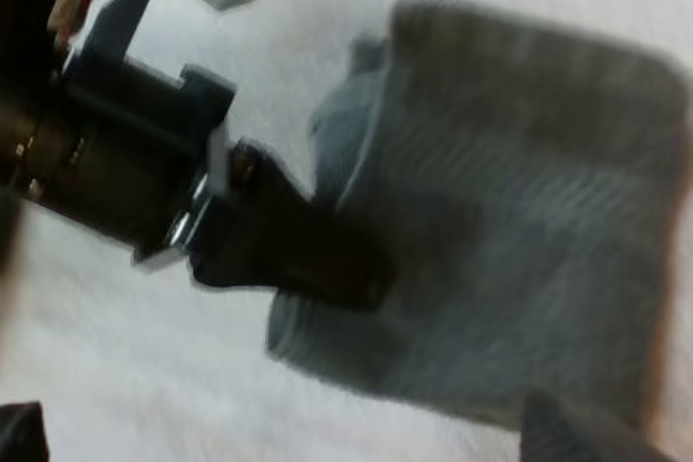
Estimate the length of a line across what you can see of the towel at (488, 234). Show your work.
Physical size ≈ 18.5 cm
Edges: (449, 414), (535, 19)
Apparent size = √((535 − 449)² + (414 − 19)²) = 404 px
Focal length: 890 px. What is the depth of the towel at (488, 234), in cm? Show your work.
Depth = focal length × physical size ÷ apparent size = 890 × 18.5 ÷ 404 = 40.8 cm
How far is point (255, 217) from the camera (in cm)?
30.9
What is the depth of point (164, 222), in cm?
32.0
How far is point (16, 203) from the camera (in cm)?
59.9
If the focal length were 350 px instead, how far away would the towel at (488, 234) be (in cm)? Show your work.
Depth = focal length × physical size ÷ apparent size = 350 × 18.5 ÷ 404 = 16.0 cm
